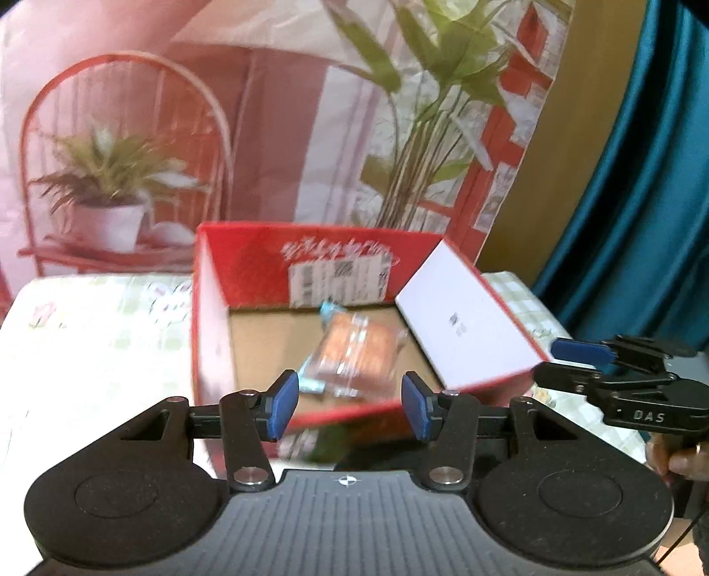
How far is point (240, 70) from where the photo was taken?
342 millimetres

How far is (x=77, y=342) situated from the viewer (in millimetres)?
285

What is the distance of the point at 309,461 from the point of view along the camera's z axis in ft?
0.68

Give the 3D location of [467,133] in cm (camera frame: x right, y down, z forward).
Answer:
(19.3, -26.1, 46.2)

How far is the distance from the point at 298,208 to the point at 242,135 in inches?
5.85

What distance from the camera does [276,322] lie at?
388 millimetres

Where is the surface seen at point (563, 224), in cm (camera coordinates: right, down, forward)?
(51.7, -17.0, 65.5)

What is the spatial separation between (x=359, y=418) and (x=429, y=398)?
9.9cm

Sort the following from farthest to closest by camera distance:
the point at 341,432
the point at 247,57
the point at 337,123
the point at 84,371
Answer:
the point at 337,123 → the point at 247,57 → the point at 84,371 → the point at 341,432

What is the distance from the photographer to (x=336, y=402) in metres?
0.32

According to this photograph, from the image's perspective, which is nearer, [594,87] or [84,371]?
[84,371]

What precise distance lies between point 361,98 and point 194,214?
0.30 meters

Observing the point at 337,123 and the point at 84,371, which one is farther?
the point at 337,123

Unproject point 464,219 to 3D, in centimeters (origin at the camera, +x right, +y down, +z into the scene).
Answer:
(21.6, -14.0, 57.4)

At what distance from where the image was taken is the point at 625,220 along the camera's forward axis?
518mm

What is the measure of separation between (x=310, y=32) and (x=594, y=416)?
0.67m

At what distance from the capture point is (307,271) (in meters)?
0.37

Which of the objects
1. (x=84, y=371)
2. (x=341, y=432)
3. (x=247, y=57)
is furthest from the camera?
(x=247, y=57)

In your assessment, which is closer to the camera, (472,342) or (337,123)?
(472,342)

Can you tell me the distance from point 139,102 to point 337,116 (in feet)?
0.94

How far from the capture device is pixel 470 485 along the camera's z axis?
0.06 meters

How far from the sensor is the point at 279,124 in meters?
0.41

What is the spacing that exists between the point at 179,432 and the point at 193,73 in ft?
1.45
